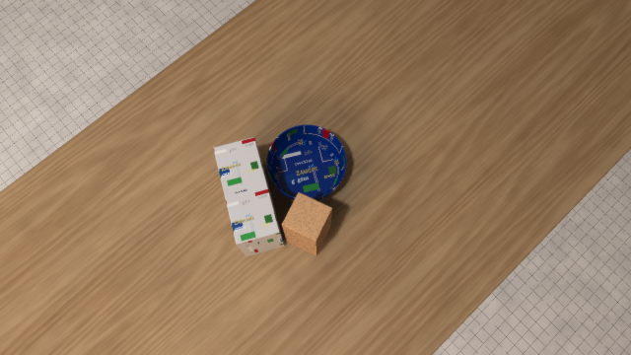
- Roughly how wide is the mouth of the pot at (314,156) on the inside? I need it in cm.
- About 10.8 cm.
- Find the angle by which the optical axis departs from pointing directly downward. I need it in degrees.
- About 18 degrees.
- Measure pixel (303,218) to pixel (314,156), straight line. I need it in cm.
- About 16.1 cm.
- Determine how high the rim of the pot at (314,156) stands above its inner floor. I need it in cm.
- About 4.4 cm.
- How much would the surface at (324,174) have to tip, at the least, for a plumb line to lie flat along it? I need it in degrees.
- About 90 degrees.
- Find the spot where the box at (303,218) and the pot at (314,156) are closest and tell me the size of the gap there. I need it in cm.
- About 0.8 cm.
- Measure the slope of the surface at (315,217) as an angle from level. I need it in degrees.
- About 0 degrees.
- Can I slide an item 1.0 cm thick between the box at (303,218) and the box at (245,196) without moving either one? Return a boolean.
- False
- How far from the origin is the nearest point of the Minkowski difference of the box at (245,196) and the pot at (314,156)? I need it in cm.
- About 0.5 cm.
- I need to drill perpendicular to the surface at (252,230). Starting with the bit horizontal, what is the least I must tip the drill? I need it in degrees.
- About 90 degrees.
